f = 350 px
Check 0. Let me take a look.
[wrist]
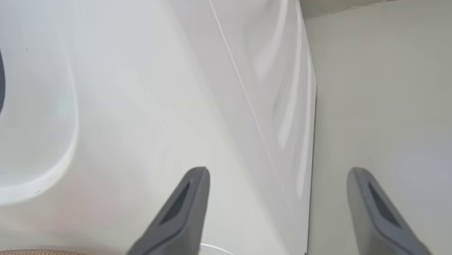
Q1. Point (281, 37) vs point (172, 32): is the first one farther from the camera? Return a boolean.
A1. True

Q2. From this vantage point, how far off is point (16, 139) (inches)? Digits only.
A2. 13.3

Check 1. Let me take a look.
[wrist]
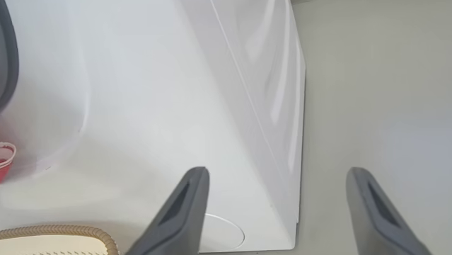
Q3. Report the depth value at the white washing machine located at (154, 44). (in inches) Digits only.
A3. 9.5

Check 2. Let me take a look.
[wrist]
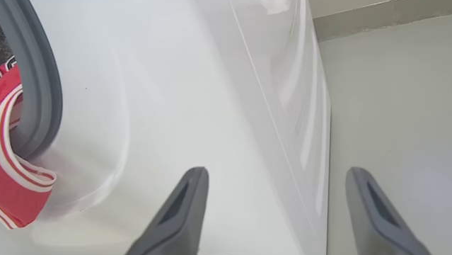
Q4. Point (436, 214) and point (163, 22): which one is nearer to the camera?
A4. point (163, 22)

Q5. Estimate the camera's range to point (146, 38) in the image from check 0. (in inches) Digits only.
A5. 8.0

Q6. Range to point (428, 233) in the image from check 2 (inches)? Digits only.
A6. 17.4

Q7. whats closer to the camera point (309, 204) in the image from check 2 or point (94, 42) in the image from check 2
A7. point (94, 42) in the image from check 2

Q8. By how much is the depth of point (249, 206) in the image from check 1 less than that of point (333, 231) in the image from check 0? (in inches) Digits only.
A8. 3.3

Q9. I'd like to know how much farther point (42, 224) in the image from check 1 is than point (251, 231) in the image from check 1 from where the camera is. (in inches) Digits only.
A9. 3.2

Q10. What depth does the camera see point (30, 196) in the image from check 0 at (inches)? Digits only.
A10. 14.6

